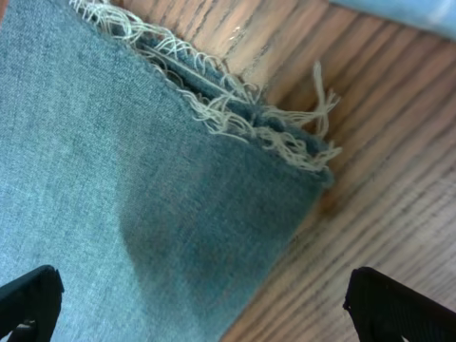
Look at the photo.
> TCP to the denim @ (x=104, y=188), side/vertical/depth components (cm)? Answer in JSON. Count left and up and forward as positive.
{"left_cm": 4.4, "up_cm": 0.7, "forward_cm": 4.8}
